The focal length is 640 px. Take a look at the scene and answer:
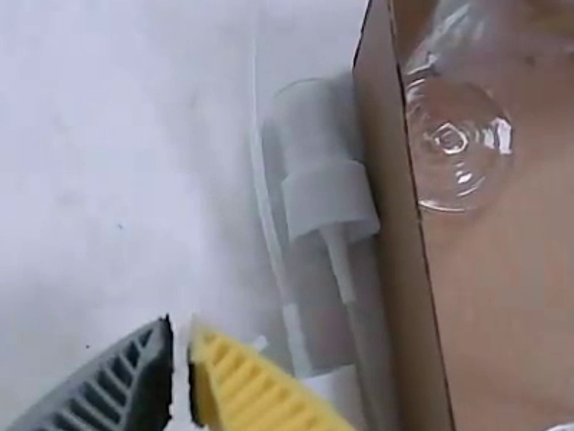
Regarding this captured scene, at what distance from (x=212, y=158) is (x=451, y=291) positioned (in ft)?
0.243

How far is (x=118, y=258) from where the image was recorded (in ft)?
0.563

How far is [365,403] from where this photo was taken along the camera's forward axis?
0.163 m

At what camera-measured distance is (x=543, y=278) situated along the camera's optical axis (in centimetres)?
17.7

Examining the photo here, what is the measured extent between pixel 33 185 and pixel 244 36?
0.076 meters

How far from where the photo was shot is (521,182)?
0.609ft

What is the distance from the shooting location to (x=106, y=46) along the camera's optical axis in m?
0.191

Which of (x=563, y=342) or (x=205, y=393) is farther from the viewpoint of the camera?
(x=563, y=342)

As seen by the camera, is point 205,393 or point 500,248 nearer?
point 205,393

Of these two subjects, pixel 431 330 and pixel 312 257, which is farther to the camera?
pixel 312 257

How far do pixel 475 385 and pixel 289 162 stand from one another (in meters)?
0.073

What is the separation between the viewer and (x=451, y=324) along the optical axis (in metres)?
0.171

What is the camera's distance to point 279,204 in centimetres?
17.9

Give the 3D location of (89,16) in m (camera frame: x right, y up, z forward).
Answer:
(-0.060, 0.060, 0.194)

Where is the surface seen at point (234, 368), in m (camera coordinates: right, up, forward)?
(-0.010, -0.028, 0.117)

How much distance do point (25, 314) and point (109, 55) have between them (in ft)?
0.261

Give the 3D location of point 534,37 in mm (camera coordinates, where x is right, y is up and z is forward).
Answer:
(68, 49, 188)

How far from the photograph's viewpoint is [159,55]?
19.1 cm

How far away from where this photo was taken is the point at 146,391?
0.358 feet

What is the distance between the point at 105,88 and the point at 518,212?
0.121 meters

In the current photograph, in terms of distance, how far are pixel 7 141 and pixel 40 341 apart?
0.059 meters
